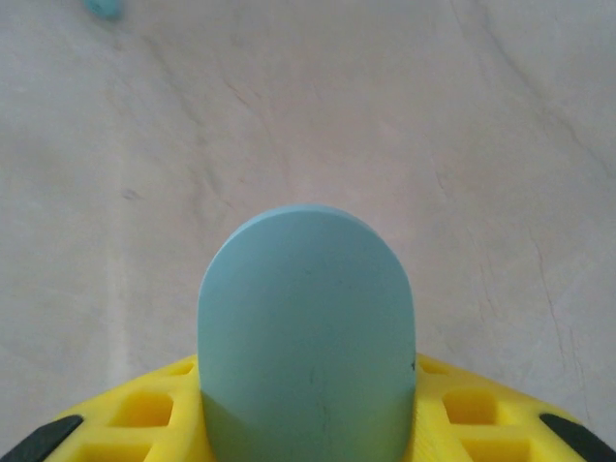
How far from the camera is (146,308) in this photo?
0.646ft

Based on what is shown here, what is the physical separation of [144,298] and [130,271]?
0.017 m

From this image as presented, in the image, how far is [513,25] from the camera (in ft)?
0.725

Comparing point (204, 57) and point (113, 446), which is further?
point (204, 57)

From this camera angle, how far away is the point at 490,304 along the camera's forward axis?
19.8cm

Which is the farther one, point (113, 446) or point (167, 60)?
point (167, 60)

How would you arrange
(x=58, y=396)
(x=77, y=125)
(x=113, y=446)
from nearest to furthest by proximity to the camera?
(x=113, y=446)
(x=58, y=396)
(x=77, y=125)

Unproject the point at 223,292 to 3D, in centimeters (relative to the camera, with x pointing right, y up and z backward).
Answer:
(-1.5, -1.1, -6.7)

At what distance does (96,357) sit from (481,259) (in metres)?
0.208

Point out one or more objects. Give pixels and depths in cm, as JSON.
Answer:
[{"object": "case", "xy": [305, 329], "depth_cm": 6.7}]

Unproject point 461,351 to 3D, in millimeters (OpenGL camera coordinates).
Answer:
(78, -61, -194)

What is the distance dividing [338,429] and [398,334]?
0.066 ft

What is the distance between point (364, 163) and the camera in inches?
8.22

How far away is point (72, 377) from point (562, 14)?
33.7cm

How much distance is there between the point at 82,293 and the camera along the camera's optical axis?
198mm

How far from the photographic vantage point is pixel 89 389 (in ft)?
0.626

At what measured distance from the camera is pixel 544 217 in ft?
0.671

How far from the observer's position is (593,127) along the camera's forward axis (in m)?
0.212
